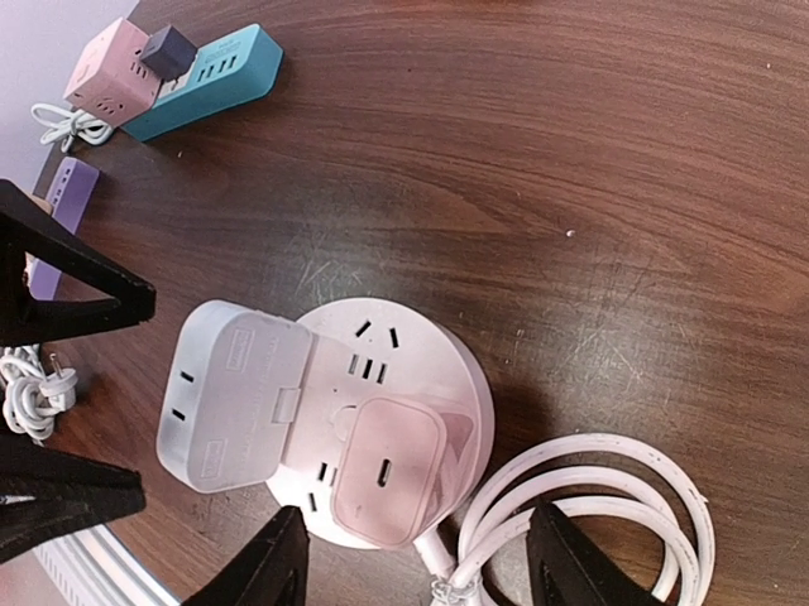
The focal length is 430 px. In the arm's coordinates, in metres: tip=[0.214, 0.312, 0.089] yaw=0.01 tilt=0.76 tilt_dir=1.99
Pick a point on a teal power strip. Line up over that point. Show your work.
Teal power strip: at (234, 70)
Going straight down, the gripper lands at: (433, 518)
Error right in the image ≈ -0.138 m
Error up in the image ≈ 0.240 m
Image right, in the arm's axes = (cos(yaw), sin(yaw)) = (cos(0.01), sin(0.01)) = (1.000, 0.010)
Image up, in the arm's axes = (-sin(yaw), cos(yaw)) = (-0.010, 1.000)
Move = error right × image right + error up × image up = -0.138 × (1.000, 0.010) + 0.240 × (-0.010, 1.000) = (-0.140, 0.239) m
Target = tip + move = (0.214, 0.312) + (-0.140, 0.239) = (0.074, 0.551) m
Distance to move = √((-0.140)² + 0.239²) = 0.277 m
Lined up already (within 0.02 m)? 0.277 ≥ 0.02, so no
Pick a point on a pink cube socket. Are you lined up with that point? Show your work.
Pink cube socket: at (110, 85)
Going straight down, the gripper lands at: (433, 518)
Error right in the image ≈ -0.229 m
Error up in the image ≈ 0.243 m
Image right, in the arm's axes = (cos(yaw), sin(yaw)) = (cos(0.01), sin(0.01)) = (1.000, 0.010)
Image up, in the arm's axes = (-sin(yaw), cos(yaw)) = (-0.010, 1.000)
Move = error right × image right + error up × image up = -0.229 × (1.000, 0.010) + 0.243 × (-0.010, 1.000) = (-0.231, 0.241) m
Target = tip + move = (0.214, 0.312) + (-0.231, 0.241) = (-0.017, 0.553) m
Distance to move = √((-0.231)² + 0.241²) = 0.334 m
Lined up (within 0.02 m)? 0.334 ≥ 0.02, so no
